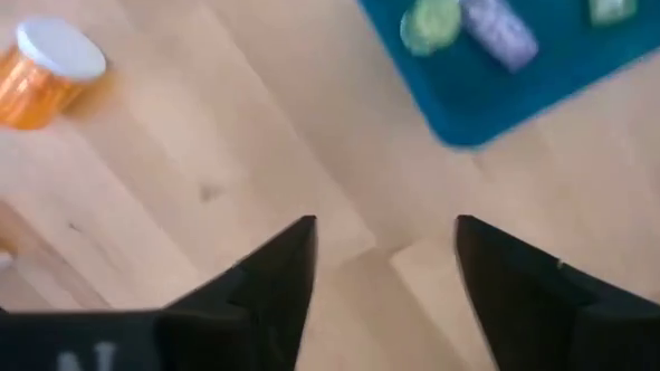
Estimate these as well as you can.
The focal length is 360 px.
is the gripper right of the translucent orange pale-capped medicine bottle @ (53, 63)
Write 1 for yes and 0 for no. 1
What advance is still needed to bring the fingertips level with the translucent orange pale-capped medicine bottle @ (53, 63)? 12.4 centimeters
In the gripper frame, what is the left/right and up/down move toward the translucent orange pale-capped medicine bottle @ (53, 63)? 19.2 centimeters left, 4.1 centimeters up
